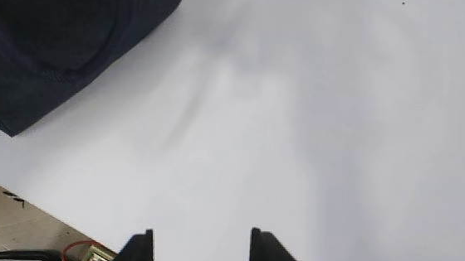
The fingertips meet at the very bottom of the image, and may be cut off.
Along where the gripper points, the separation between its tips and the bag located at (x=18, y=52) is 18.7 centimetres.
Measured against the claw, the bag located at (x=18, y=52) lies left.
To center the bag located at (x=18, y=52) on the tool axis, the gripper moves 11.8 centimetres to the left and 3.4 centimetres up.
